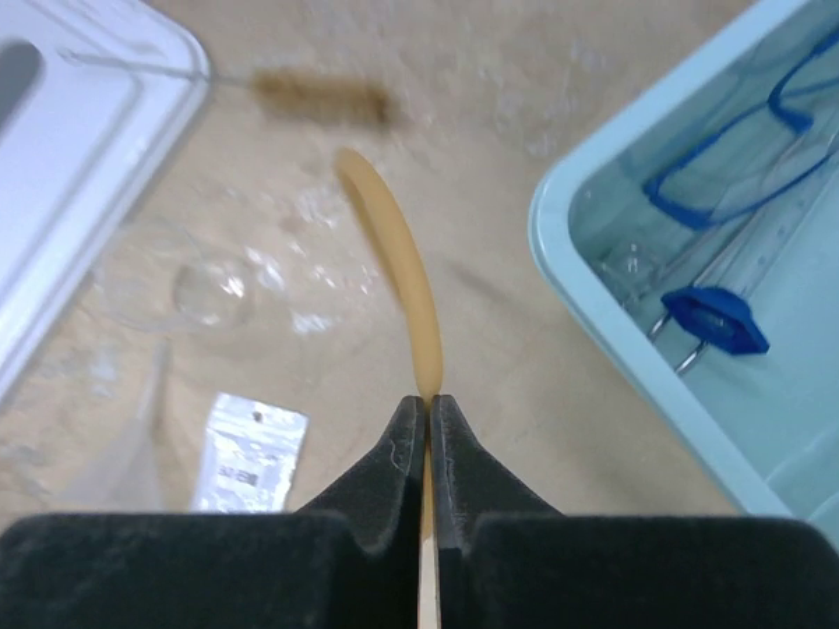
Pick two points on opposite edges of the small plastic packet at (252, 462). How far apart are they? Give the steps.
Actual span ≈ 5.7 cm
Opposite edges: (203, 450), (292, 472)
Span in pixels = √((292 - 203)² + (472 - 450)²) = 92 px
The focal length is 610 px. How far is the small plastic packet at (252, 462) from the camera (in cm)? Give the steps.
Distance from the camera = focal length × actual span / span in pixels = 610 × 5.7 / 92 = 37.8 cm
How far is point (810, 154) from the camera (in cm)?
33.9
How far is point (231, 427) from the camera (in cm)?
36.6
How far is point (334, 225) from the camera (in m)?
0.368
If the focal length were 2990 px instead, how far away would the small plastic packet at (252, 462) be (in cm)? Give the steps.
Distance from the camera = focal length × actual span / span in pixels = 2990 × 5.7 / 92 = 185.2 cm
